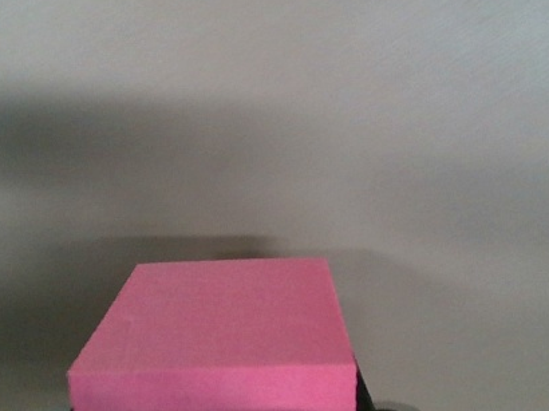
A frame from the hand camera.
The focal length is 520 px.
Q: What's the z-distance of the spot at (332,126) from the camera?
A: ~190 mm
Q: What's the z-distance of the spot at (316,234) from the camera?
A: ~201 mm
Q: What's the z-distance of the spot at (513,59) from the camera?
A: ~181 mm
